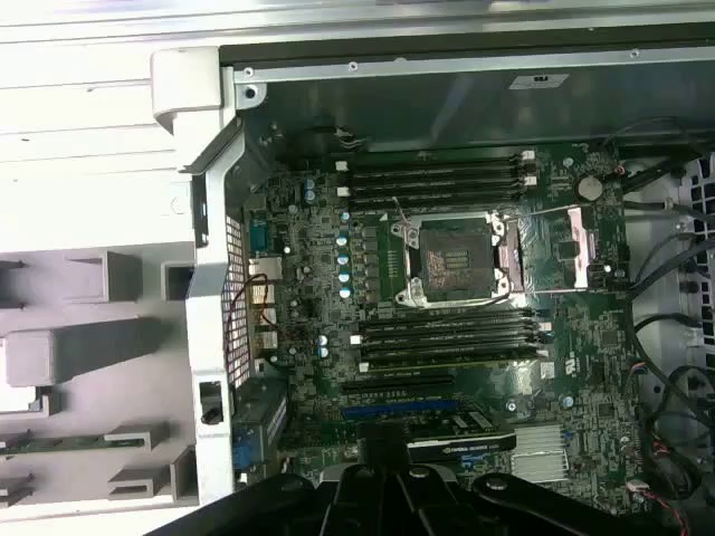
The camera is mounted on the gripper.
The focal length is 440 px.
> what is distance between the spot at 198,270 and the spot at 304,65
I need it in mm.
~112 millimetres
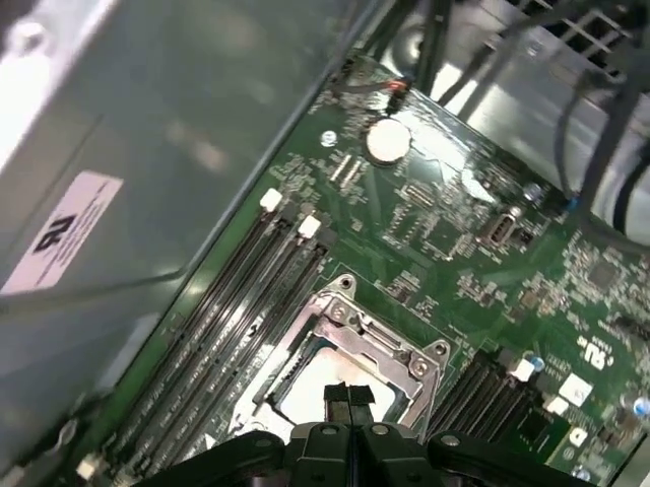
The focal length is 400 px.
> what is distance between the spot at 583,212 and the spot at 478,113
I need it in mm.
~74 millimetres
